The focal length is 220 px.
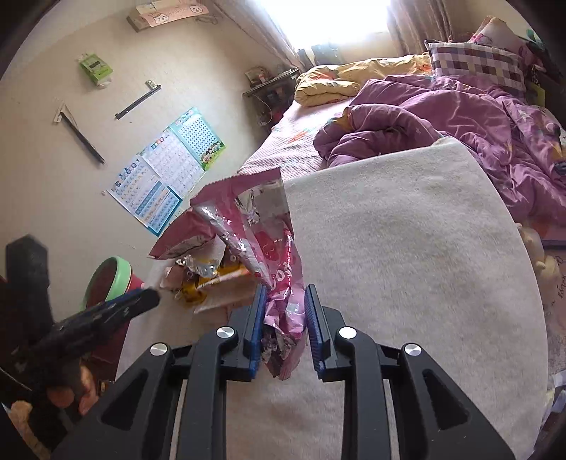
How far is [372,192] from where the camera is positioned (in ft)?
0.751

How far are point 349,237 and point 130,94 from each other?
2.025 meters

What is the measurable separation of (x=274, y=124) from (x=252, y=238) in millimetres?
2904

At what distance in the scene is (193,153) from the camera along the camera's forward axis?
5.902ft

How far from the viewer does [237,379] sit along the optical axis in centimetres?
6.1

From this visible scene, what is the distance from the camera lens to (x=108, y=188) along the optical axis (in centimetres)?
116.8

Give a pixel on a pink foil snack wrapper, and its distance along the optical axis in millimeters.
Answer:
(269, 244), 130 millimeters

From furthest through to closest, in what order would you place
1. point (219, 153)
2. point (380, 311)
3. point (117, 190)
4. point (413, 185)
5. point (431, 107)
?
point (219, 153) → point (117, 190) → point (431, 107) → point (413, 185) → point (380, 311)

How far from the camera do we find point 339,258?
20.0cm

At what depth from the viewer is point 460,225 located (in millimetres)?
152

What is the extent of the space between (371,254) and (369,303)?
1.87 inches

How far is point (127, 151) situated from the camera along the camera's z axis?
1.256 m

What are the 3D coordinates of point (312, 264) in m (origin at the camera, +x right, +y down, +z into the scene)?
(0.029, 0.025, 0.210)

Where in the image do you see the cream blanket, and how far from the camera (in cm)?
[407, 248], 17.1 cm

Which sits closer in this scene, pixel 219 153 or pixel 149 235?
pixel 149 235

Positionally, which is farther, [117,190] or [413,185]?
[117,190]

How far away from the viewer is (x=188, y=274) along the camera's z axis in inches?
9.30

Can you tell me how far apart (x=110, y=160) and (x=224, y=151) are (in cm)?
121.8

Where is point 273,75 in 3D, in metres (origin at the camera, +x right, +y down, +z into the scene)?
(-0.127, -2.180, 2.318)
